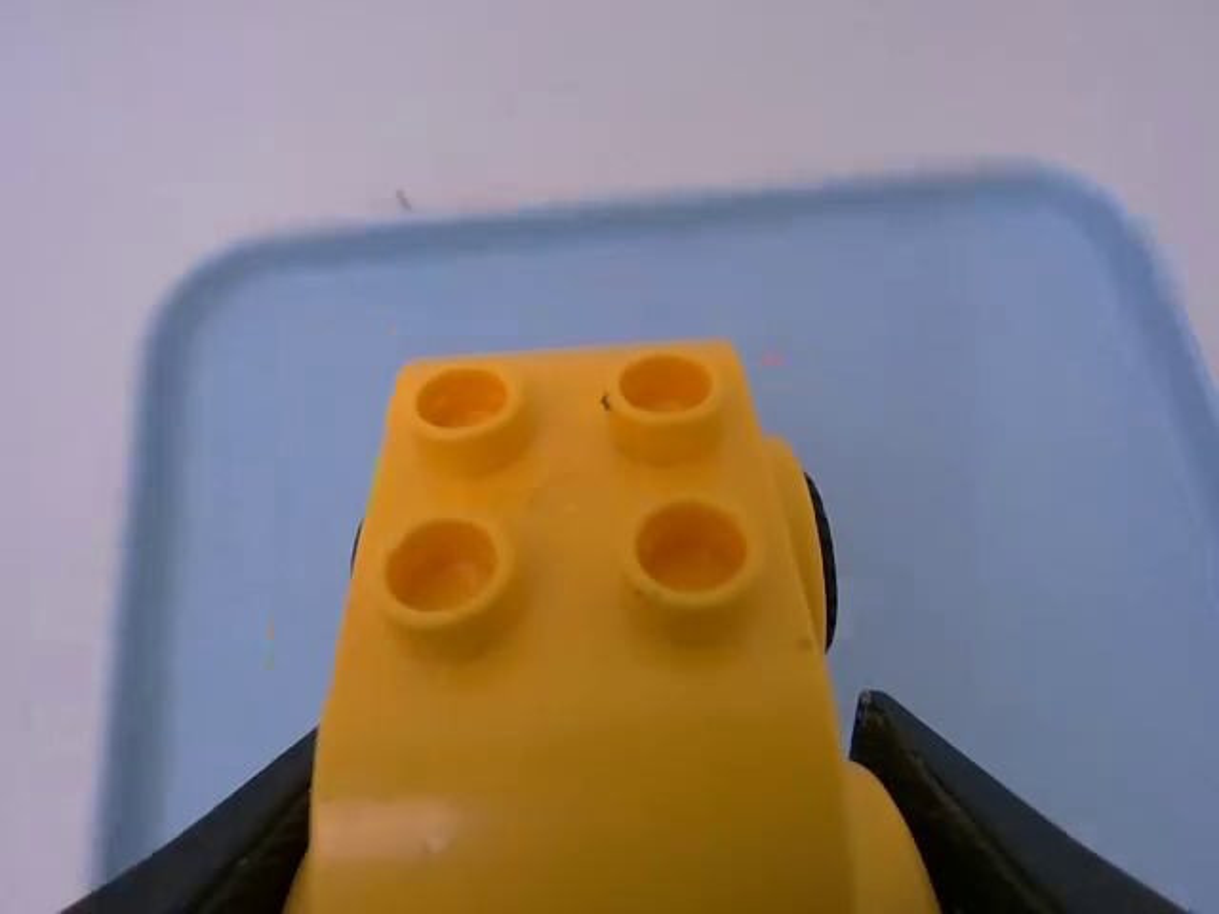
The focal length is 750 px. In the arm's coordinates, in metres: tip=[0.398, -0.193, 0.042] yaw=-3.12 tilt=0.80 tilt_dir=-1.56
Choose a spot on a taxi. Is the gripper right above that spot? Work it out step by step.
Taxi: at (572, 745)
Spot straight below the gripper: (617, 739)
Gap right in the image: about -0.003 m
Gap up in the image: about 0.000 m
Image right, in the arm's axes = (cos(yaw), sin(yaw)) = (cos(-3.12), sin(-3.12)) = (-1.000, -0.022)
Image up, in the arm's axes = (-sin(yaw), cos(yaw)) = (0.022, -1.000)
Move = gap right * image right + gap up * image up = -0.003 * (-1.000, -0.022) + 0.000 * (0.022, -1.000) = (0.003, 0.000) m
Target = tip + move = (0.398, -0.193) + (0.003, 0.000) = (0.401, -0.193) m
Distance to move = sqrt(0.003^2 + 0.000^2) = 0.003 m
Lined up (within 0.02 m)? 0.003 < 0.02, so yes
